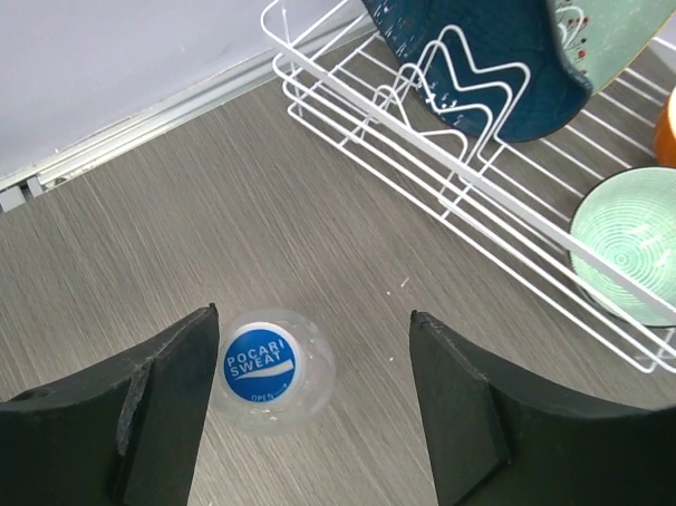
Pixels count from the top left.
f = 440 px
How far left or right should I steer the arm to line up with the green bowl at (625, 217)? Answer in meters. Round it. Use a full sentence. To be in line with the green bowl at (625, 217), the fingertips should slide 0.23 meters right.
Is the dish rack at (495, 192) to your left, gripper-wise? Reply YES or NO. NO.
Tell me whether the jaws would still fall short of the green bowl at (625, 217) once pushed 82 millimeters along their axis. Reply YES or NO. YES.
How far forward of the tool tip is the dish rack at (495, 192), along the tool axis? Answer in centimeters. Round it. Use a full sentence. Looking down the gripper's axis, the fingertips are behind the dish rack at (495, 192) by 13 centimeters.
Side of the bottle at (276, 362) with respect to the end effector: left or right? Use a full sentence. To bring the tool in line with the bottle at (276, 362), nudge it left.
